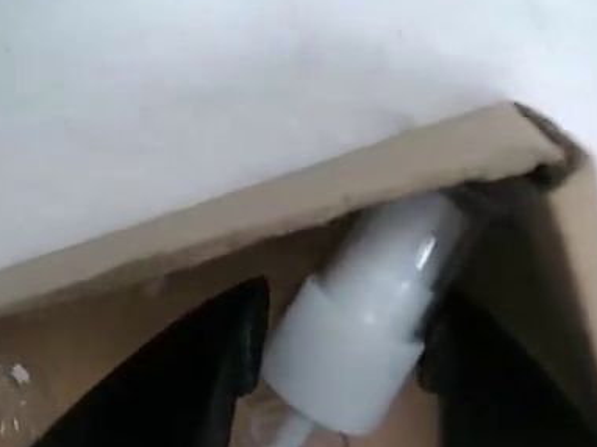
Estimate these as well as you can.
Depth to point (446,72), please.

Depth: 120 mm.

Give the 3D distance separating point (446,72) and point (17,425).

Around 118 mm.

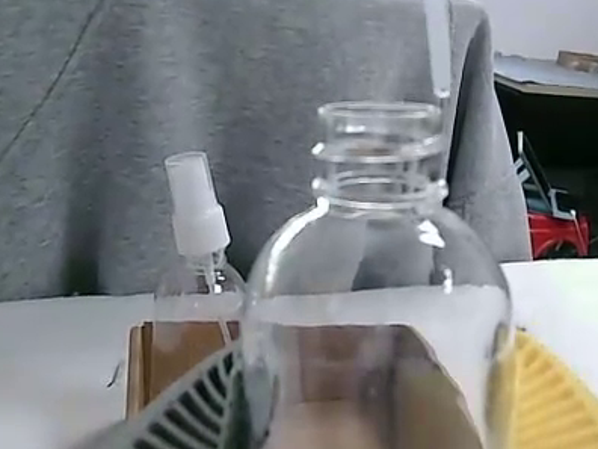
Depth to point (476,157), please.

Depth: 534 mm.

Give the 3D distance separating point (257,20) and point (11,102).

Around 159 mm.

